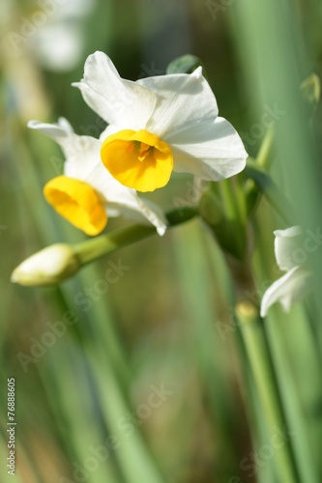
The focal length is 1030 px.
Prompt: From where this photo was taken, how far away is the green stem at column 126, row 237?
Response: 22.7 centimetres or so.

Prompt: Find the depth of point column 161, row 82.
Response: Around 20.2 centimetres.

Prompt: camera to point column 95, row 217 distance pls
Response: Estimated at 22.9 centimetres.

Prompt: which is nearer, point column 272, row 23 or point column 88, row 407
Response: I'd say point column 272, row 23.

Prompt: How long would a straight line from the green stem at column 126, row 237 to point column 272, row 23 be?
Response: It's about 8.4 centimetres.

